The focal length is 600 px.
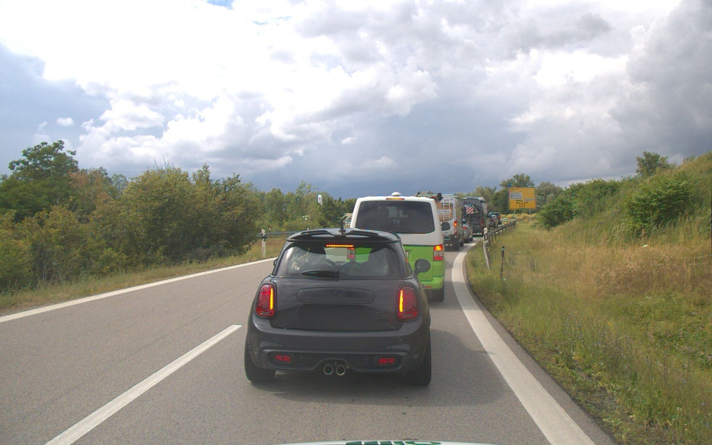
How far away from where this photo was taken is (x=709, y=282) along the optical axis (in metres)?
11.0

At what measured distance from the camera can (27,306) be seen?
1043cm

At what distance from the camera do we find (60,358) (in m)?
6.61

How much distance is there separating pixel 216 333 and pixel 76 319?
271cm

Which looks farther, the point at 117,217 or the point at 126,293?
the point at 117,217

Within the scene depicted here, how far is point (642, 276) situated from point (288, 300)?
10.4 m

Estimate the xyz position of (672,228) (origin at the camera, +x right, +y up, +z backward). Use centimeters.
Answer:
(1175, -33, -2262)

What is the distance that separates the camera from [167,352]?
6.87 m

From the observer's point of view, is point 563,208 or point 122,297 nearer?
point 122,297

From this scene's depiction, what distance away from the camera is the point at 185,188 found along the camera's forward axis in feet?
91.8

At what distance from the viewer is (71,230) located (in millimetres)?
22259

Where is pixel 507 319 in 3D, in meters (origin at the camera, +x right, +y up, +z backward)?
(2.34, -1.53, -9.59)

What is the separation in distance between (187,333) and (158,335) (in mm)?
383

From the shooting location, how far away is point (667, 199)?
23.4 meters

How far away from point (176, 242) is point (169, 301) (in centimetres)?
1928

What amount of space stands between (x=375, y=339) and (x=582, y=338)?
3.90 meters

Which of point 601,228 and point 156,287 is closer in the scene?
point 156,287

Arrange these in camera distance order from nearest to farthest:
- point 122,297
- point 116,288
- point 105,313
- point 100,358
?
1. point 100,358
2. point 105,313
3. point 122,297
4. point 116,288

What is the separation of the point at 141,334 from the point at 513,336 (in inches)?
196

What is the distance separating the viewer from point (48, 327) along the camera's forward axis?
8.51 meters

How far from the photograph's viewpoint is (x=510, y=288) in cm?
1282

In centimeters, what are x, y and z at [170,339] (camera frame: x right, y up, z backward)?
(-248, -149, -776)

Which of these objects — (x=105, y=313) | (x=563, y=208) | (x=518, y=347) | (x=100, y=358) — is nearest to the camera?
(x=100, y=358)
